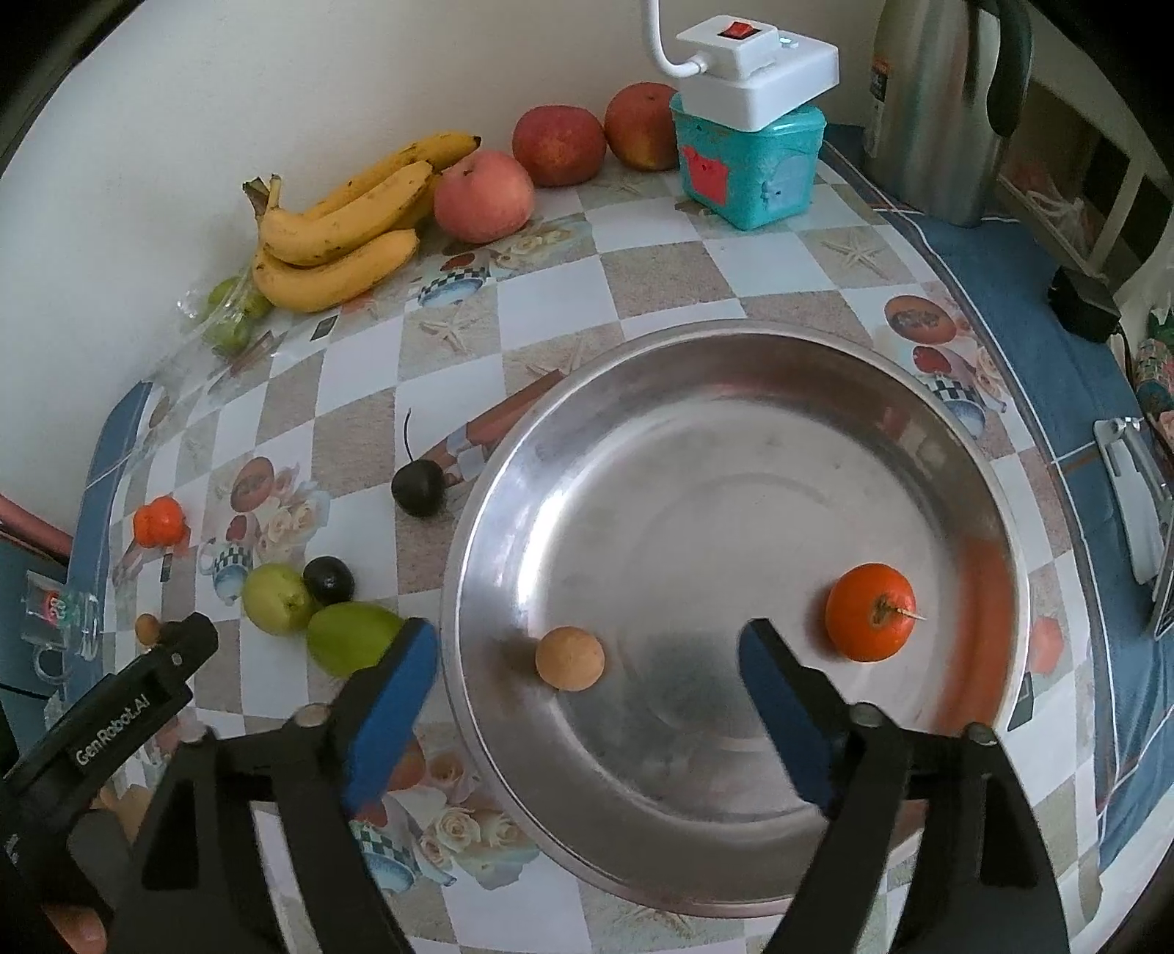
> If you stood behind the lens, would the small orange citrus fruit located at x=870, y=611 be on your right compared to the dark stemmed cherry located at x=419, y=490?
Yes.
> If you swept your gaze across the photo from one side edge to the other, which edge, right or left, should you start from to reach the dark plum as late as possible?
Right.
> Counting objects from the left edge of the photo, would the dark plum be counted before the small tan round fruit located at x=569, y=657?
Yes.
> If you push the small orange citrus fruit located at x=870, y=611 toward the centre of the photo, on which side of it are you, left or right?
Right.
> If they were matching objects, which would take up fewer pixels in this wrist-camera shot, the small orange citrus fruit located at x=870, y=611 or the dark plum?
The dark plum.
